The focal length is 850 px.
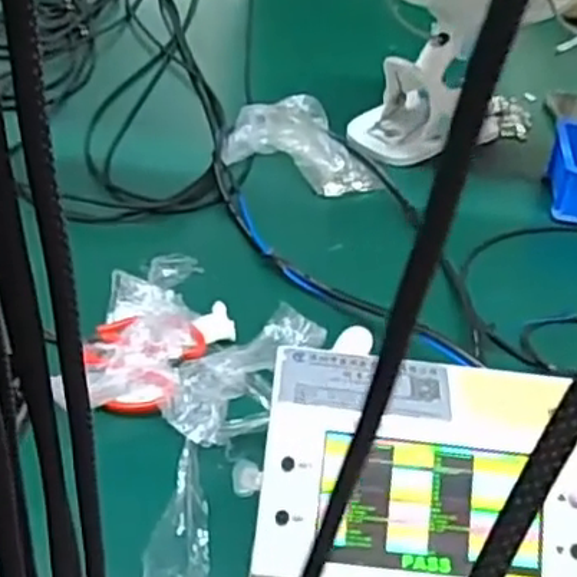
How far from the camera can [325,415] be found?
1.399 feet

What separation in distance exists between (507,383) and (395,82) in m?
0.446

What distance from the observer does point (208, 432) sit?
486mm

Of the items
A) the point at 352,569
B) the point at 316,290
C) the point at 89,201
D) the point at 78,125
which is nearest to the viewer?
the point at 352,569

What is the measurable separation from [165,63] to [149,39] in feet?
0.196

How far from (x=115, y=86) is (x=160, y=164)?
0.141 metres

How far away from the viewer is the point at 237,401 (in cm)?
50.6

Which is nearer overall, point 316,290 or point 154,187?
point 316,290

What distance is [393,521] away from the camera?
0.416 metres

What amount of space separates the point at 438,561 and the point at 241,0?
0.808 metres

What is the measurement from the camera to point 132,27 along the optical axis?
0.958 metres

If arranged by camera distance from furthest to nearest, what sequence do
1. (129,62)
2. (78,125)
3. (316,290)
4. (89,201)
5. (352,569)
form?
1. (129,62)
2. (78,125)
3. (89,201)
4. (316,290)
5. (352,569)

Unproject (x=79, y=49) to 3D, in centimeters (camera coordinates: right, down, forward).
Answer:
(-21.8, -25.0, 90.3)

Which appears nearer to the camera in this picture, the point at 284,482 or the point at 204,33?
the point at 284,482

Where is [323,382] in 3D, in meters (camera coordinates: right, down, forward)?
(0.018, 0.049, 0.438)

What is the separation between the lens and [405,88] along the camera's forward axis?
2.672ft

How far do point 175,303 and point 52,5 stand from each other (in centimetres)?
51.6

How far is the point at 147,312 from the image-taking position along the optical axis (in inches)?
22.73

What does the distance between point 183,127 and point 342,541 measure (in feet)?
1.642

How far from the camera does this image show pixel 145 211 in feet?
2.263

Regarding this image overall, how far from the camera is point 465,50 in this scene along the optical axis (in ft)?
2.652

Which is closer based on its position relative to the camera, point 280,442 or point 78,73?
point 280,442

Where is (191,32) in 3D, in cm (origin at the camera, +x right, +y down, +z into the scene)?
(-10.9, -28.7, 96.7)
